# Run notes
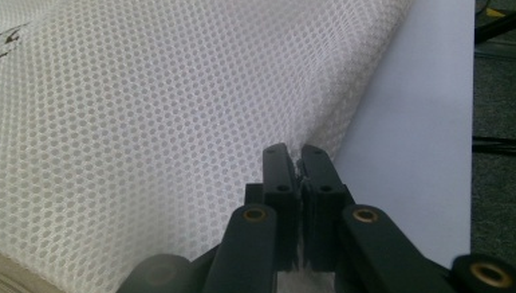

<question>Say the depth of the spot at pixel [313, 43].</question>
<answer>15.1 centimetres</answer>
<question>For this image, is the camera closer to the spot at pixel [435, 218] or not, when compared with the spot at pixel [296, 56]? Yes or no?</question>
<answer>yes</answer>
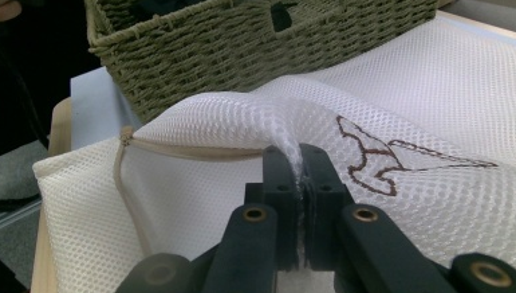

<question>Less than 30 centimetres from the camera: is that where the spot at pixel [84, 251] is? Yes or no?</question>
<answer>yes</answer>
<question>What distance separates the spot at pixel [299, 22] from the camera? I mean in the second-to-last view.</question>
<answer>16.5 centimetres</answer>
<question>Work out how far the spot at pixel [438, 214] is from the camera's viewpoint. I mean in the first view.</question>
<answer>12.4 centimetres</answer>
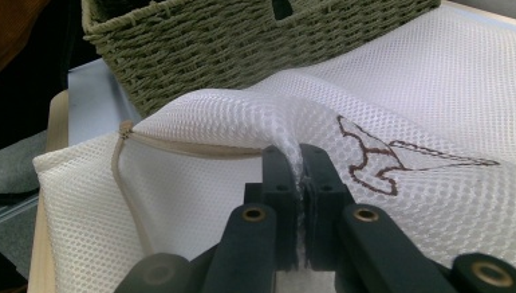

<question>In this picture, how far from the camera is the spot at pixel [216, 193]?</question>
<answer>22.4 centimetres</answer>
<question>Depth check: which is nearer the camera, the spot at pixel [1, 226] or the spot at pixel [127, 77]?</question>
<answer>the spot at pixel [127, 77]</answer>
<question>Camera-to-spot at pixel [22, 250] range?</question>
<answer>111.7 centimetres</answer>
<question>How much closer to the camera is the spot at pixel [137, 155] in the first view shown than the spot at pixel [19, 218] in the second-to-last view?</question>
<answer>112.3 centimetres</answer>
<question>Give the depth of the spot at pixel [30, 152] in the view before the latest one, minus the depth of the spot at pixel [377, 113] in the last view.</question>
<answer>132.9 centimetres</answer>
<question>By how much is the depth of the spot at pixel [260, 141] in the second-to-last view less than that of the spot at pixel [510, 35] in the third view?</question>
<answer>15.5 centimetres</answer>
